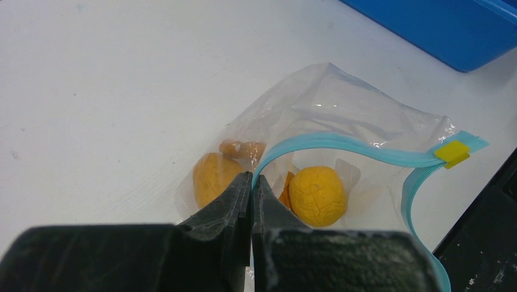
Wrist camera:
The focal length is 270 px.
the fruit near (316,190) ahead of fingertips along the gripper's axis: 0.050 m.
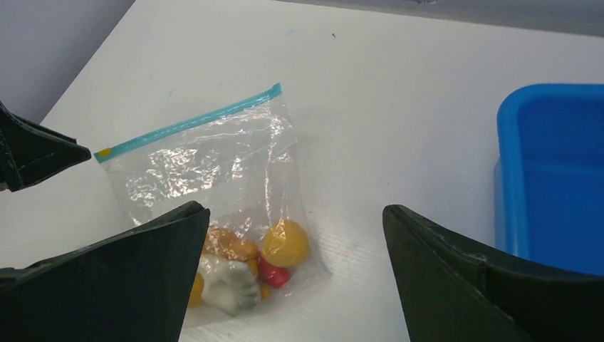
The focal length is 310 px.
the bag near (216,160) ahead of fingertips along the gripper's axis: 0.201 m.
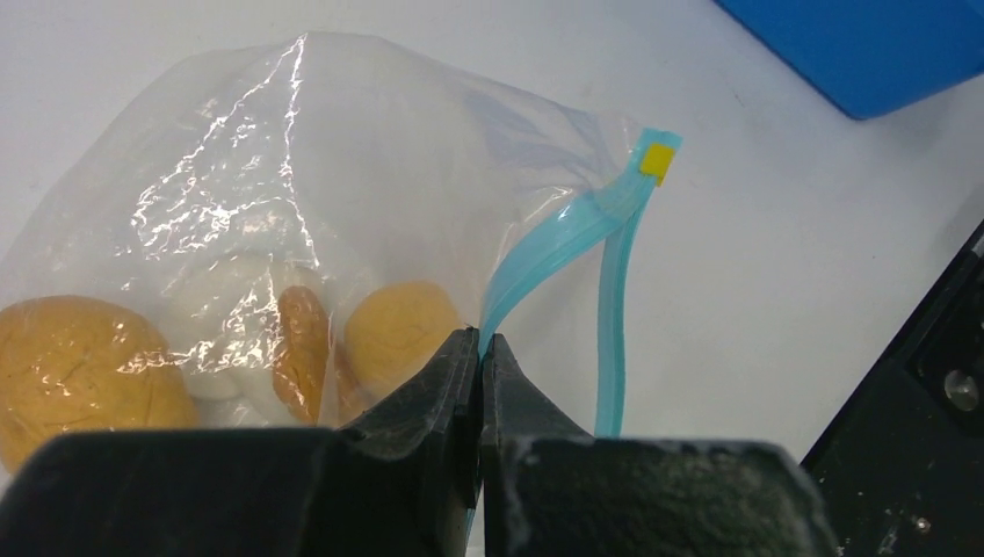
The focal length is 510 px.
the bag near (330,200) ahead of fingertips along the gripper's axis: 0.132 m.
